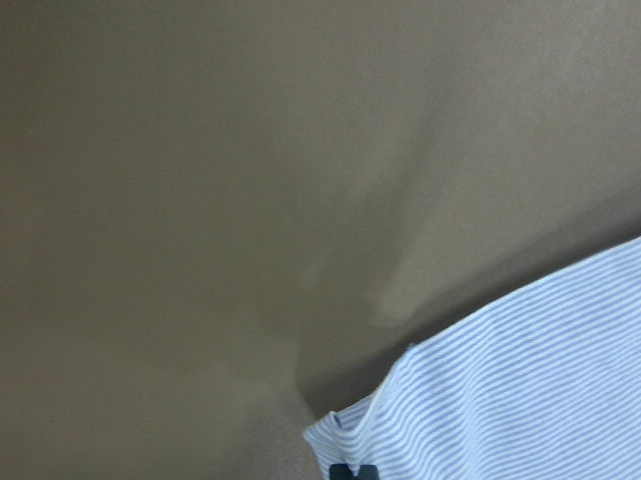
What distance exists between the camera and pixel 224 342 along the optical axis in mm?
174

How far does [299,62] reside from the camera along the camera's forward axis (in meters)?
0.16

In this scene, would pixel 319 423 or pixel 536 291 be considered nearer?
pixel 319 423

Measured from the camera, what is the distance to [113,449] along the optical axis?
174 mm

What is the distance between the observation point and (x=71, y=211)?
0.528 ft

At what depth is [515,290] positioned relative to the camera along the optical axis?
17.5 centimetres

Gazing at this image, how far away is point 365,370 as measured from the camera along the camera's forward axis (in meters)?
0.18

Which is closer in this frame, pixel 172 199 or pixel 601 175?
pixel 172 199

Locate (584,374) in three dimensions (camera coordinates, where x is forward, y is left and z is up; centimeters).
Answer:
(17.4, -9.8, -4.9)

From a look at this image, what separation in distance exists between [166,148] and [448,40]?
108 millimetres

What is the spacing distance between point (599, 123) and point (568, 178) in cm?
2.5

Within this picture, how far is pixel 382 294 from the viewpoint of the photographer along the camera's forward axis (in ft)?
0.59

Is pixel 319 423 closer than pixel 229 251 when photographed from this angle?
Yes

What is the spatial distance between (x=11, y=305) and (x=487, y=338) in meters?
0.17

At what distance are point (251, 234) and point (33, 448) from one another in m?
0.11

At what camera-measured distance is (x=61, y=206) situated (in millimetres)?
160

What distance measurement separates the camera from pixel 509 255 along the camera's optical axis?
0.18 m

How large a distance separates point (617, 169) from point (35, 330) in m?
0.23

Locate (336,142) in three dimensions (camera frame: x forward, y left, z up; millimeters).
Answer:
(169, -5, 36)

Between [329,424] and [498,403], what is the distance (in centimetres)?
6.7

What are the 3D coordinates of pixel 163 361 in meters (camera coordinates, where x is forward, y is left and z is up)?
(0.172, 0.058, -0.044)
